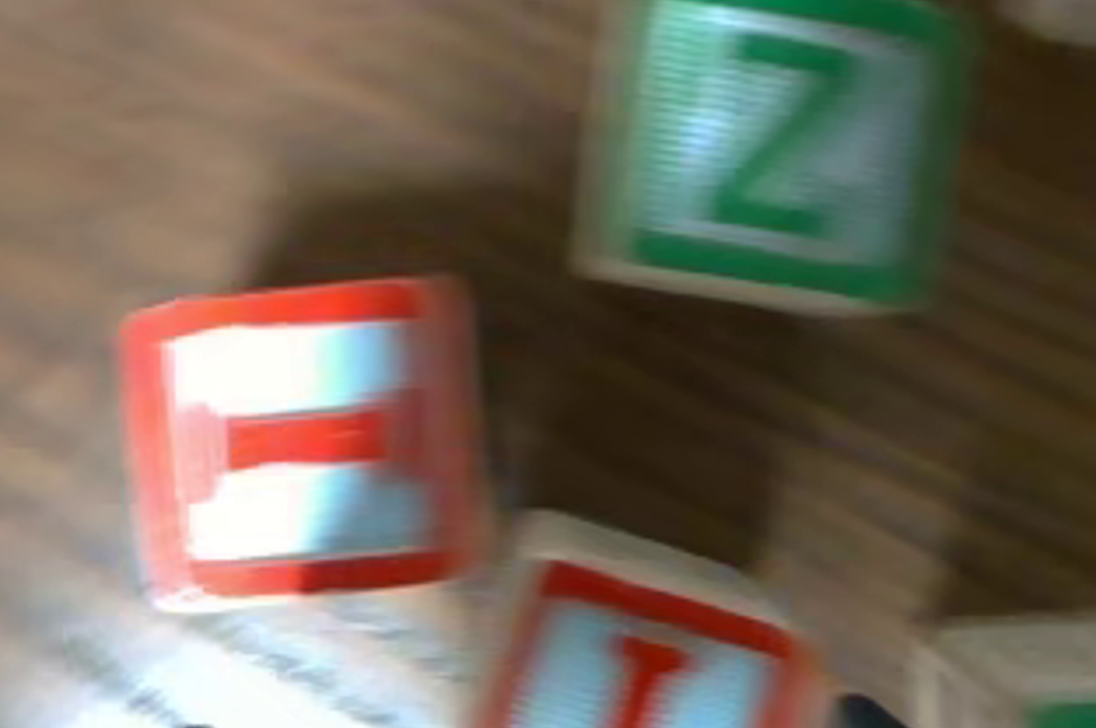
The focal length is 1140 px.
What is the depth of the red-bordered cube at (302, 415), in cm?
11.1
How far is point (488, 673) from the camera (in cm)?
11.1
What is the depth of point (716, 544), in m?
0.14
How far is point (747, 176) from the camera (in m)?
0.11
